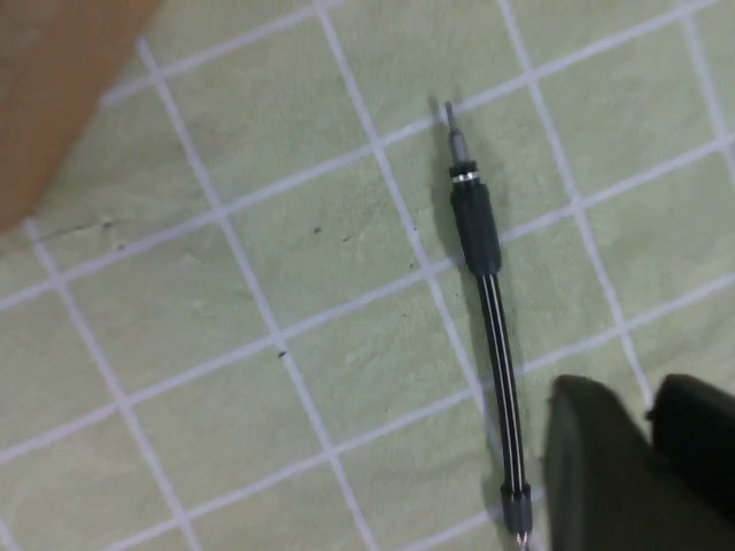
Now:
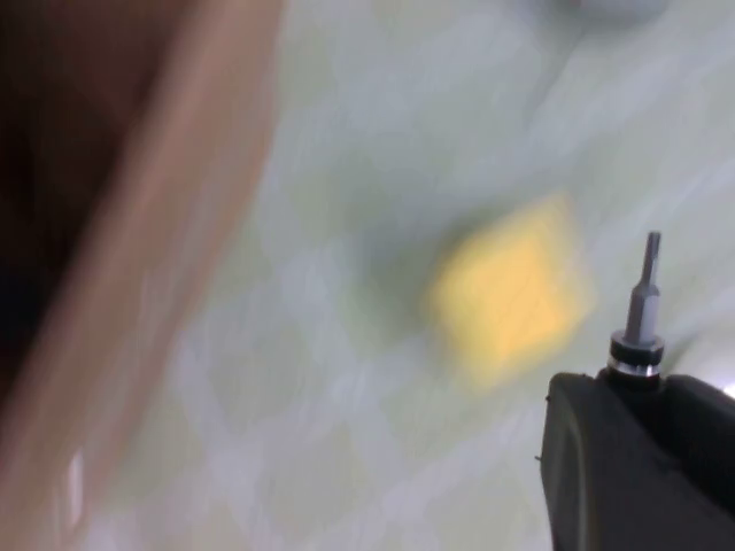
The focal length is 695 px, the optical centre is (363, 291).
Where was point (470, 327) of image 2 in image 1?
out of view
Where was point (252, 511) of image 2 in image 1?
[341, 54]
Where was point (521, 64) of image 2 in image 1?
out of view
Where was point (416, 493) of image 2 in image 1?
[558, 64]
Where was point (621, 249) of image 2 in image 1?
out of view
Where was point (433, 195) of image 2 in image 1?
out of view
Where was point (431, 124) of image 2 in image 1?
out of view
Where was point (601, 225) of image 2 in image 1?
out of view
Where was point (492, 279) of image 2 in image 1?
out of view
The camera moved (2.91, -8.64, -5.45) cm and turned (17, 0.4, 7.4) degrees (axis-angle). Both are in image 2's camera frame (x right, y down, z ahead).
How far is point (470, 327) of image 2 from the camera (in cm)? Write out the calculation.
Match in image 1: out of view, so can't triangulate
Depth by eye ≈ 23.0 cm
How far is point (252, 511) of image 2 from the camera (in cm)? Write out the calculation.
Match in image 1: (341, 54)
Lens distortion: small
Corrected for the turn = (341, 54) rotated by (-17, -0.4, -7.4) degrees = (322, 273)
Shift in y = 273 - 511 = -238 px
Pixels from centre = 273 - 291 = -18 px
Depth = (focal length · move down - pixels from centre · move ahead) / shift = (695 · (-8.64) - (-18) · (-5.45)) / (-238) = (-6004.8 - 98.1) / (-238) = -6102.9 / (-238) = 25.6 cm
